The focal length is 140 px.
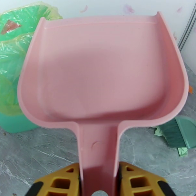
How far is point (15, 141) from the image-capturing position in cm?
30.1

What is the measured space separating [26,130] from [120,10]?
0.57m

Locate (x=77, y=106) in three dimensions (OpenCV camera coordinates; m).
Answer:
(-0.018, 0.008, 0.116)

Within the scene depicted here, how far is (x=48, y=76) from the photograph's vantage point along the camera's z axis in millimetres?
123

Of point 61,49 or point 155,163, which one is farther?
point 155,163

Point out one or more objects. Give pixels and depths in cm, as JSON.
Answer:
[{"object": "pink dustpan", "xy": [105, 74], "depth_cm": 12.0}]

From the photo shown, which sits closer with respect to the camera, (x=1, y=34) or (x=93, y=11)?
(x=1, y=34)

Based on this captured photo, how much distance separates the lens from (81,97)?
118 mm

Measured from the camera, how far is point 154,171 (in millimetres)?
301

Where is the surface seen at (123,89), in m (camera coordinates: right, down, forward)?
(0.022, -0.008, 0.116)

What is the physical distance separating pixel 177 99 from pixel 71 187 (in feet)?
0.28

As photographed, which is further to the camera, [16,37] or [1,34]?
[1,34]

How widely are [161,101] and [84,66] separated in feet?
0.25

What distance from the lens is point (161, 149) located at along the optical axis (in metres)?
0.34

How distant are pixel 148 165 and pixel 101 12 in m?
0.56

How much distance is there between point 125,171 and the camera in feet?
0.24

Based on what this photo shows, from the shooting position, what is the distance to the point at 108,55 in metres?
0.12

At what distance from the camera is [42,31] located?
0.431ft
